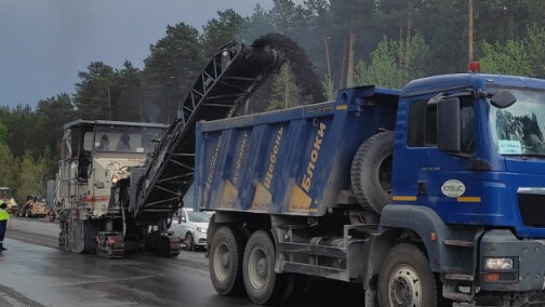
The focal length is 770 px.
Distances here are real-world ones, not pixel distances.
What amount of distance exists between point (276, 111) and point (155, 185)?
320 inches

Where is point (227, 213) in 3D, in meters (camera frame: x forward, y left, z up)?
(13.35, 0.76, -1.02)

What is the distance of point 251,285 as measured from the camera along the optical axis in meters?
12.3

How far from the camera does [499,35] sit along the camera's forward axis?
5613 centimetres

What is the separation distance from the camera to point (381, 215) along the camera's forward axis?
911cm

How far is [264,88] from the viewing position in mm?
17820

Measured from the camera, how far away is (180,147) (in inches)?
720

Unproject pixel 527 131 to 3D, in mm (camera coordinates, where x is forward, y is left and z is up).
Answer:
(8162, -2745, 239)

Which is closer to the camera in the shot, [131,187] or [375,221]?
[375,221]

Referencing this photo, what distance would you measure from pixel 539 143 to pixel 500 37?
166ft

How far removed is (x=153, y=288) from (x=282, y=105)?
43.4 metres

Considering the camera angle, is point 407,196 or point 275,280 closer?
point 407,196

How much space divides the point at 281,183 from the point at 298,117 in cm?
101

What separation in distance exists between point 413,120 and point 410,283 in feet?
6.12

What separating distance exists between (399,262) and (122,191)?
43.5ft

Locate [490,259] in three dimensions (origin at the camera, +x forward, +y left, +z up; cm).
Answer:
(769, -220, -107)

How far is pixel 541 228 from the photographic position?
8.00m

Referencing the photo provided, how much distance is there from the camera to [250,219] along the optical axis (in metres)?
12.8

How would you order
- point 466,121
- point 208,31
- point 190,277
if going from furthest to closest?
point 208,31 → point 190,277 → point 466,121

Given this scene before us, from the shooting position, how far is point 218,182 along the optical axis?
44.0 ft

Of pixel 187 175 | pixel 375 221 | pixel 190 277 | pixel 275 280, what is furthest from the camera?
pixel 187 175

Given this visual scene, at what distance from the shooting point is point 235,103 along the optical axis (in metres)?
17.2

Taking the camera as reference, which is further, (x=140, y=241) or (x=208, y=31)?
(x=208, y=31)
